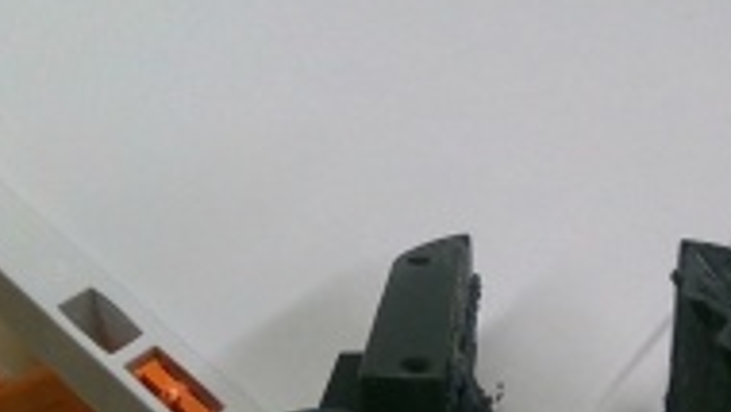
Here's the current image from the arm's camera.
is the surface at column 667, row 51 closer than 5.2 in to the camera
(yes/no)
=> no
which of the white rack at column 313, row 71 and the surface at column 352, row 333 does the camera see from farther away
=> the white rack at column 313, row 71
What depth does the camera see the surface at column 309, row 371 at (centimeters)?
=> 10.4 cm
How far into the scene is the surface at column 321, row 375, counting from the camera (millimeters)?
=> 104 mm
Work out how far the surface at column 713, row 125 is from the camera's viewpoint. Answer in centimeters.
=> 15.8 cm
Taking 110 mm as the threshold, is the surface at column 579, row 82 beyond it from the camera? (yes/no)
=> yes
